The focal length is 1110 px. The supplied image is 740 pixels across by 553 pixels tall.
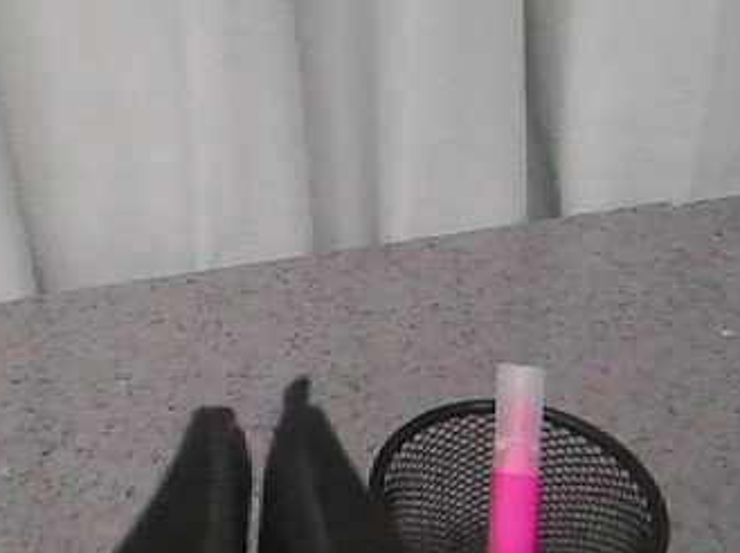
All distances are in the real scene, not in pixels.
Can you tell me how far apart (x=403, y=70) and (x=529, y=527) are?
30.6 cm

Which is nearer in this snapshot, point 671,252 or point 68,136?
point 68,136

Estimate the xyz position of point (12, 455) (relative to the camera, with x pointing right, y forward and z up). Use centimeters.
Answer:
(-16.1, 49.9, -8.1)

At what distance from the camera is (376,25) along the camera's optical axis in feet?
1.932

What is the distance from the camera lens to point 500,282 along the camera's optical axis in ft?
2.060

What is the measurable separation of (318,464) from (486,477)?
12.18 inches

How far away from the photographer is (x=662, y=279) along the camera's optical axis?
63.4 centimetres

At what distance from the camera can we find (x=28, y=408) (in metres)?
0.524

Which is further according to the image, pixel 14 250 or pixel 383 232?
pixel 383 232

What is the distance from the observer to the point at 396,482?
1.232 feet

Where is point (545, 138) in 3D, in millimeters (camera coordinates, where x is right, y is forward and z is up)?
(106, 679, 84)

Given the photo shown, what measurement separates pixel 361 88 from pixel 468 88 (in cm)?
6.0

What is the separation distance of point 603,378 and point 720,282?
4.58 inches

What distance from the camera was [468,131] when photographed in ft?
2.075

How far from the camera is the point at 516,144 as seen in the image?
65.4 cm

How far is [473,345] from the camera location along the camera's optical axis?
1.899 ft

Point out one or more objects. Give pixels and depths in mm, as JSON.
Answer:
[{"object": "bin", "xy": [597, 540], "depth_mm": 375}, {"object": "pen", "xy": [511, 488], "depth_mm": 353}]

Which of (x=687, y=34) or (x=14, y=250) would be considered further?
(x=687, y=34)
